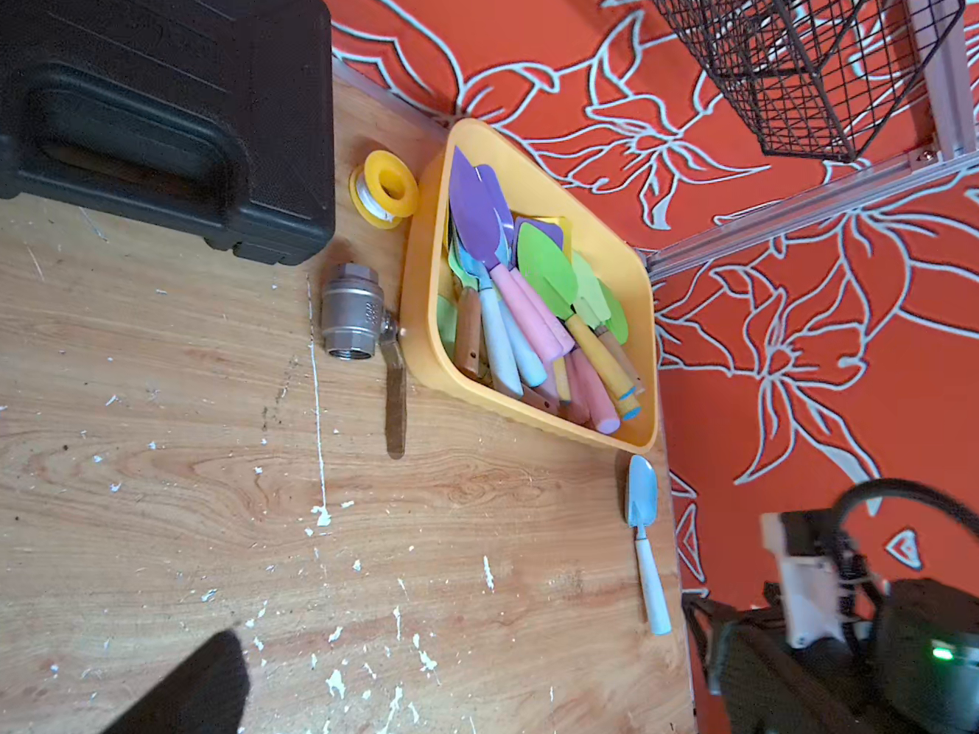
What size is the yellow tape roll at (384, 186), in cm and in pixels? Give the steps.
Real size ≈ 6.0 cm
Opposite edges: (362, 215), (407, 167)
Size in pixels = √((407 − 362)² + (215 − 167)²) = 66 px
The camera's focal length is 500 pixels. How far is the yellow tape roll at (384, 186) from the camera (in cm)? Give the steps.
Distance from the camera = focal length × real size ÷ size in pixels = 500 × 6.0 ÷ 66 = 45.5 cm
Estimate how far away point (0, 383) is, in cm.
25.7
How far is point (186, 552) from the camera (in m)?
0.30
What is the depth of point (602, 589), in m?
0.58
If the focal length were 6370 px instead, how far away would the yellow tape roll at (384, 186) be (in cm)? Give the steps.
Distance from the camera = focal length × real size ÷ size in pixels = 6370 × 6.0 ÷ 66 = 579.1 cm
